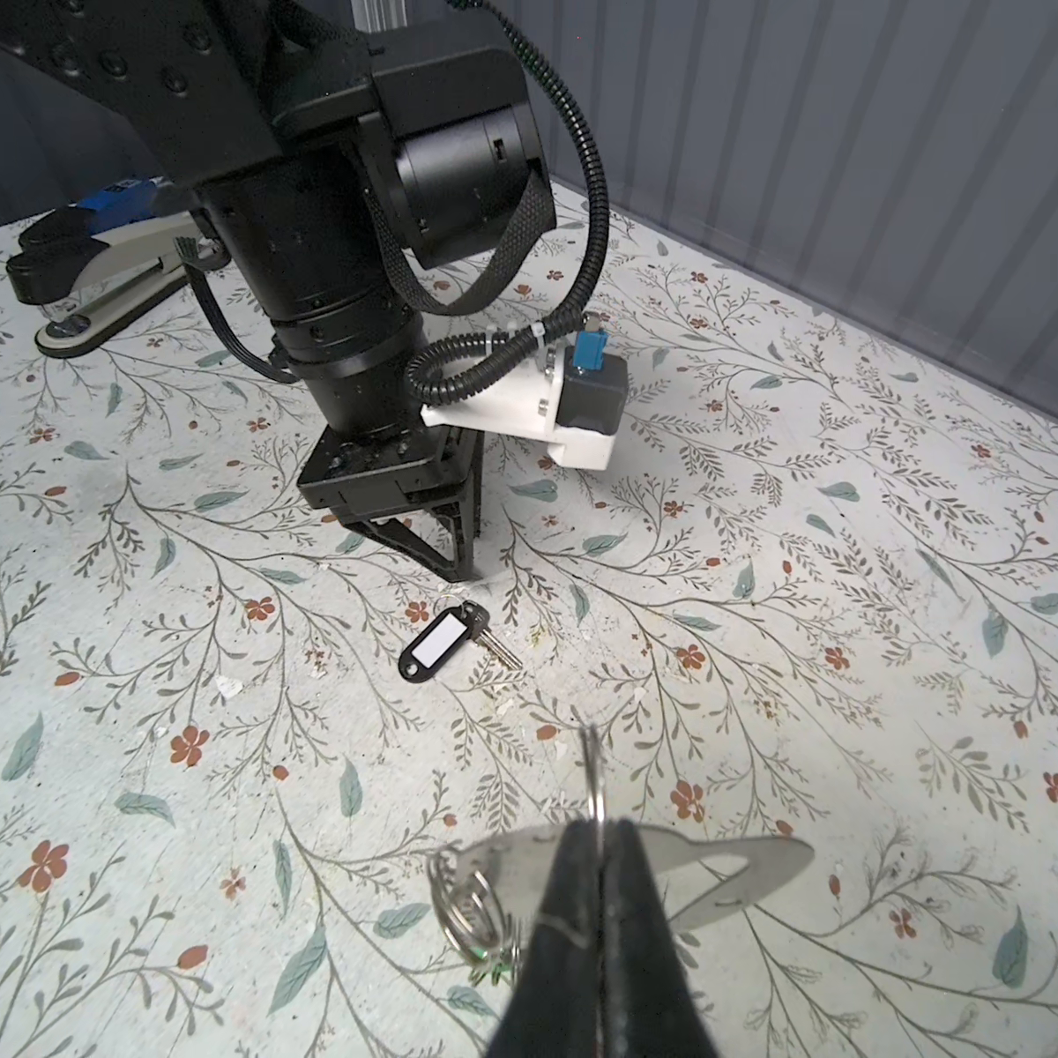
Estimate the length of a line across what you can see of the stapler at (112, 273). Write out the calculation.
True size ≈ 11.1 cm
Endpoints: (80, 201), (133, 320)
Size in pixels = √((133 − 80)² + (320 − 201)²) = 130 px
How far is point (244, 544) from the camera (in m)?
0.366
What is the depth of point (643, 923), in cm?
7.1
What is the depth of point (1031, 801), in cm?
32.1
